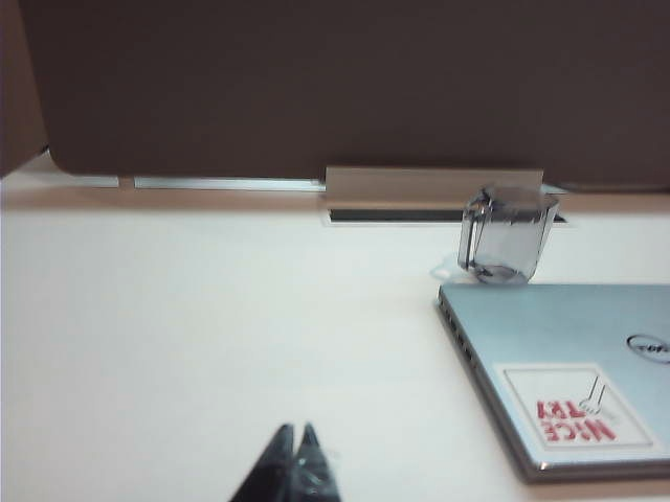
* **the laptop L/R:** Right
